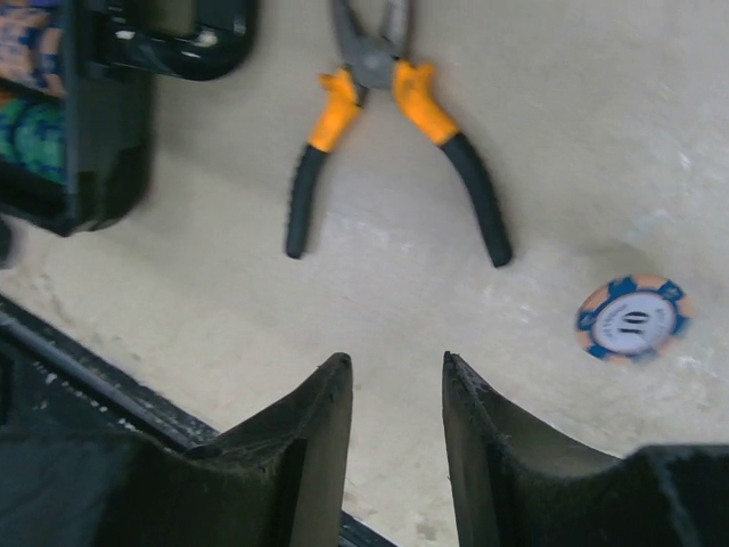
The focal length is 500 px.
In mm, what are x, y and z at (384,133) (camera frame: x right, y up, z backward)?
(10, 64, -228)

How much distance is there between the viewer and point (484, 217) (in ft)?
0.671

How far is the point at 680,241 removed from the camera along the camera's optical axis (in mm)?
188

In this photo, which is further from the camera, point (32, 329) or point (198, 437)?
point (32, 329)

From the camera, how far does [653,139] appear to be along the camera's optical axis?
0.599ft

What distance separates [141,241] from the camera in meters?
0.313

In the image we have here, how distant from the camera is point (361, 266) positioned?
0.830ft

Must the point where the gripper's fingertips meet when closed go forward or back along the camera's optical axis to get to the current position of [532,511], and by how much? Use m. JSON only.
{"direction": "back", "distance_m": 0.101}

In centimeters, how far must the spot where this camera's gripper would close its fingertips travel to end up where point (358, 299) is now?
11.4

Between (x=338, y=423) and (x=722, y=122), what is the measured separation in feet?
0.577

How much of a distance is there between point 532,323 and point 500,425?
0.489 ft

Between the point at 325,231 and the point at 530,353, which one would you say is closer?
the point at 530,353

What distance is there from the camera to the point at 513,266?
0.722 feet

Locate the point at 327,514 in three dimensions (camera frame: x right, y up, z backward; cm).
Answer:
(-0.7, -4.4, -8.9)

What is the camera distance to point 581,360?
0.219 m

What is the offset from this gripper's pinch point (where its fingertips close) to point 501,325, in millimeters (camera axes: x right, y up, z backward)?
(56, 4, -83)

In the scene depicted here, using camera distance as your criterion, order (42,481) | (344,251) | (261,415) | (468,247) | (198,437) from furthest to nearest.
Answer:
1. (198,437)
2. (344,251)
3. (468,247)
4. (261,415)
5. (42,481)

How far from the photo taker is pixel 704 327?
0.634 ft

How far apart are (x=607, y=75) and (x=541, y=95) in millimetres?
25

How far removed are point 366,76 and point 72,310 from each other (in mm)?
278

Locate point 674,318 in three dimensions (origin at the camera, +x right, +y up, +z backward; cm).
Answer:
(13.1, -1.9, -19.7)

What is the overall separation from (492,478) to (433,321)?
0.186 m

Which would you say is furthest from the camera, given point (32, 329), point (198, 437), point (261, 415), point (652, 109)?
point (32, 329)

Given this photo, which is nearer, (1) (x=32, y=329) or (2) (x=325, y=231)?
(2) (x=325, y=231)

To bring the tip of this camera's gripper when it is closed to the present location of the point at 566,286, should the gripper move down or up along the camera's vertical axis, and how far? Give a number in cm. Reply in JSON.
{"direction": "up", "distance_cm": 2.2}

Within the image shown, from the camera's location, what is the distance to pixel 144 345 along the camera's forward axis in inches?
13.47

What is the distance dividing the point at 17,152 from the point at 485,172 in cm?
23.6
